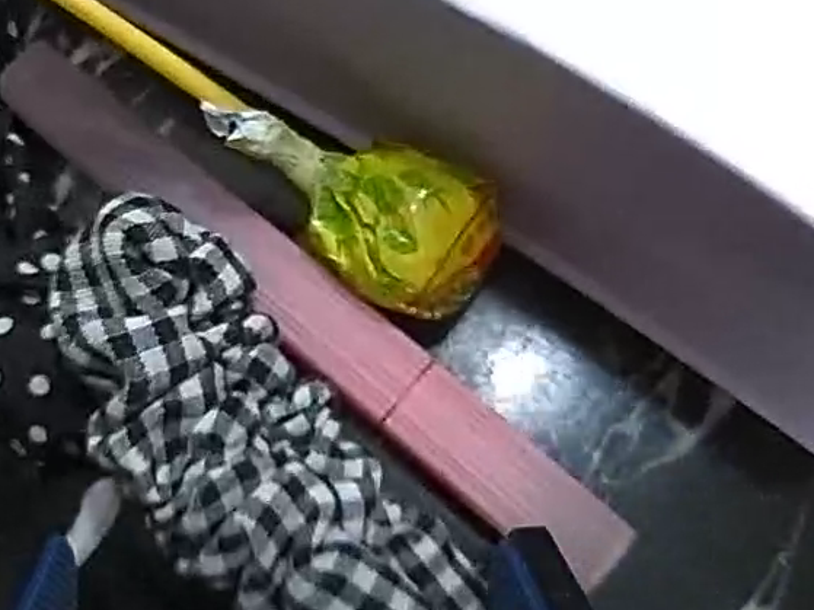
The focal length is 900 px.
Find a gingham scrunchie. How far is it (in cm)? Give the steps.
Pixel: (289, 478)
Edges: (169, 563), (348, 426)
Span in the image = √((348 - 169)² + (563 - 426)²) = 225 px
Physical span ≈ 3.2 cm
Depth = focal length · physical span / span in the image = 900 · 3.2 / 225 = 12.8 cm
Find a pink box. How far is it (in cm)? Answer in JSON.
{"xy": [303, 332], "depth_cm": 13.5}
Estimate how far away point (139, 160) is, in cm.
14.6
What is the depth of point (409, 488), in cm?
13.9
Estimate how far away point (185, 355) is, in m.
0.121
